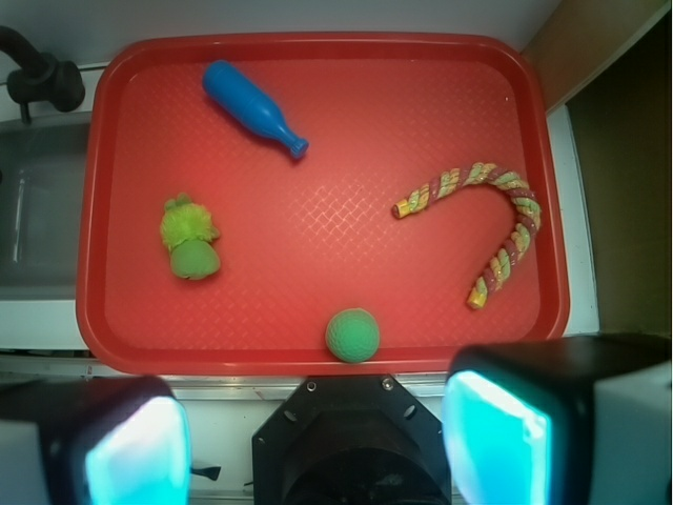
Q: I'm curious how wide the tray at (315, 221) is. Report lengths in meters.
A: around 0.397 meters
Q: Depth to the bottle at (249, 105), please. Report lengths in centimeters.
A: around 28.1 centimeters
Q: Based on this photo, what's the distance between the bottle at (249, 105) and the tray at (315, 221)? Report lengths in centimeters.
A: around 10.9 centimeters
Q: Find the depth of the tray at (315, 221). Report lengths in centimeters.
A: around 29.0 centimeters
